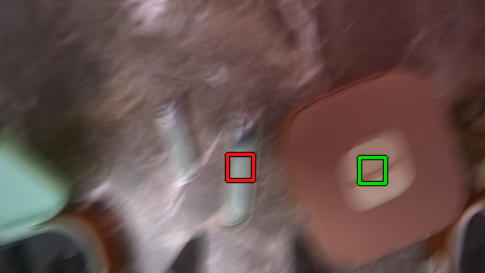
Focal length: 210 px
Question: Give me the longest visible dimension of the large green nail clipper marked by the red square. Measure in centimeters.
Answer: approximately 8.8 cm

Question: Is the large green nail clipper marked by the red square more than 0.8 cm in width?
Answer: yes

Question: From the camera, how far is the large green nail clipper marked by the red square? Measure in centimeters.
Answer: approximately 15.2 cm

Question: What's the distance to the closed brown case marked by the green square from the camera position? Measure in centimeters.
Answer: approximately 13.7 cm

